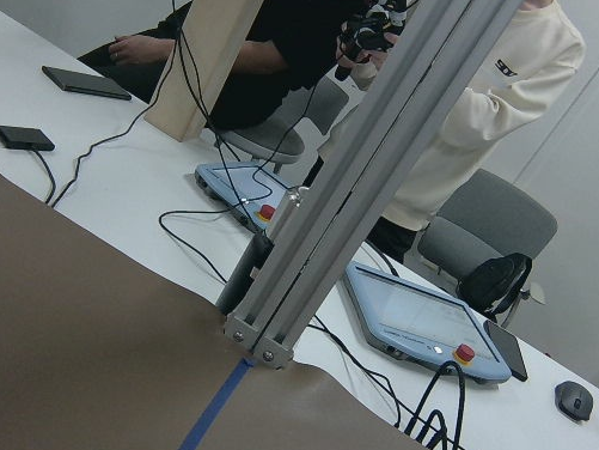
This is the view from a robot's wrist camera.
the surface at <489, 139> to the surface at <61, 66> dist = 97.4cm
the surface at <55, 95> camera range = 106.2cm
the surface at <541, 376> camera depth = 107.3cm
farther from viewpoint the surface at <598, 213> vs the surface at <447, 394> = the surface at <598, 213>
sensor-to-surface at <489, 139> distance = 132.0cm
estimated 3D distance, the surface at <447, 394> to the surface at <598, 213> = 167.1cm
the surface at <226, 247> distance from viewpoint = 89.6cm
